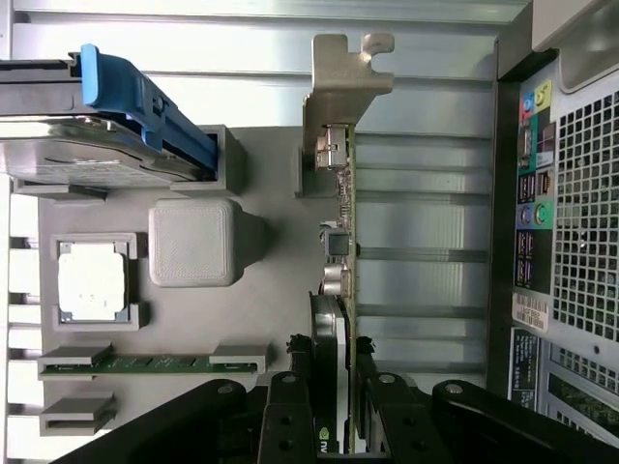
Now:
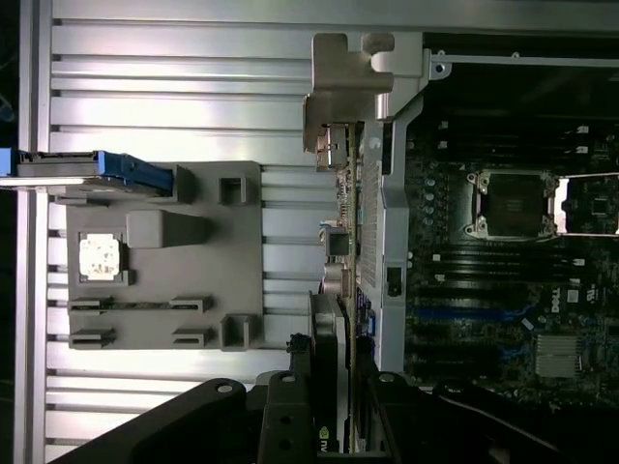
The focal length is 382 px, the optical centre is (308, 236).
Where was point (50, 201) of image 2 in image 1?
[12, 190]
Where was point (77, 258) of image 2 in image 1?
[56, 284]
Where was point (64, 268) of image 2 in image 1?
[35, 297]
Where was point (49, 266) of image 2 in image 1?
[12, 295]
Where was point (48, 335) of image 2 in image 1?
[10, 406]
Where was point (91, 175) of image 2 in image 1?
[65, 113]
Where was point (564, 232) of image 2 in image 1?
out of view
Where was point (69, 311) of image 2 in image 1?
[41, 374]
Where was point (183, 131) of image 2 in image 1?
[227, 80]
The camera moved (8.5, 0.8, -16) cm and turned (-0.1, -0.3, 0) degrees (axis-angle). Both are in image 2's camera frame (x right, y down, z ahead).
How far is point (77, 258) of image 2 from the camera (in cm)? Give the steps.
Same point in image 1: (56, 284)
Lens distortion: small
Corrected for the turn = (56, 284) rotated by (0.1, 0.3, 0) degrees = (59, 283)
Parallax in y = 283 − 258 = 25 px
Pixels from centre = 283 − 236 = 47 px
Depth = (focal length × move down − pixels from centre × move ahead) ÷ parallax = (382 × 0.8 − 47 × (-16)) ÷ 25 = (305.6 − (-752)) ÷ 25 = 1057.6 ÷ 25 = 42.3 cm
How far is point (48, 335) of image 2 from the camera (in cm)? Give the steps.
Same point in image 1: (10, 406)
Lens distortion: small
Corrected for the turn = (10, 406) rotated by (0.1, 0.3, 0) degrees = (13, 405)
Parallax in y = 405 − 335 = 70 px
Pixels from centre = 405 − 236 = 169 px
Depth = (focal length × move down − pixels from centre × move ahead) ÷ parallax = (382 × 0.8 − 169 × (-16)) ÷ 70 = (305.6 − (-2704)) ÷ 70 = 3009.6 ÷ 70 = 43.0 cm
